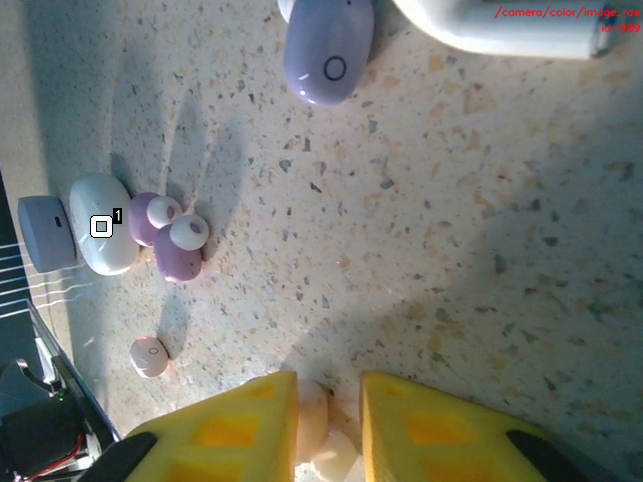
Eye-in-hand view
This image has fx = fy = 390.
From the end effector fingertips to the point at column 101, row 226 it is 0.132 m.
